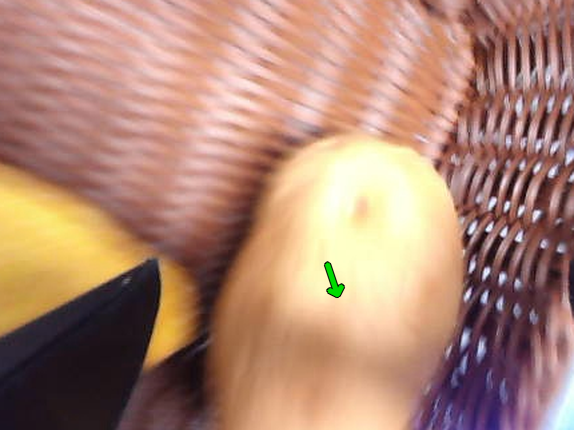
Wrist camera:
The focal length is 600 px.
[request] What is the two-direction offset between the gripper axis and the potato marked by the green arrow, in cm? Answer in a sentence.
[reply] The end effector points straight at the potato marked by the green arrow after shifting 0.9 centimeters to the left and 3.2 centimeters down.
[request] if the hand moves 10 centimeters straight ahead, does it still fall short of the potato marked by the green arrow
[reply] No.
